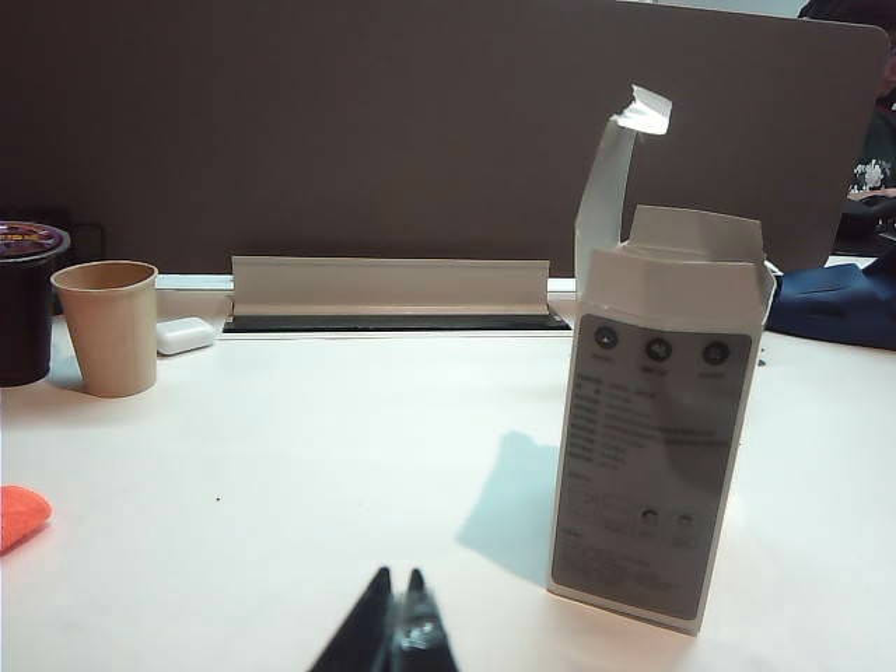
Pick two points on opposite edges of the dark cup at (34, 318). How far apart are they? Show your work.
True span ~ 12.7 cm
Endpoints: (34, 381), (35, 224)
Span in pixels = sqrt((35 - 34)**2 + (381 - 224)**2) = 157 px
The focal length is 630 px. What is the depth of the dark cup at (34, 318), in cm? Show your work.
Distance from the camera = focal length * true span / span in pixels = 630 * 12.7 / 157 = 51.0 cm
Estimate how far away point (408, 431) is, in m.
0.49
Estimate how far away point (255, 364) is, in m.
0.58
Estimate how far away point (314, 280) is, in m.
0.73
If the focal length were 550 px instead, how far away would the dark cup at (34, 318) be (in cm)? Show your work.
Distance from the camera = focal length * true span / span in pixels = 550 * 12.7 / 157 = 44.5 cm
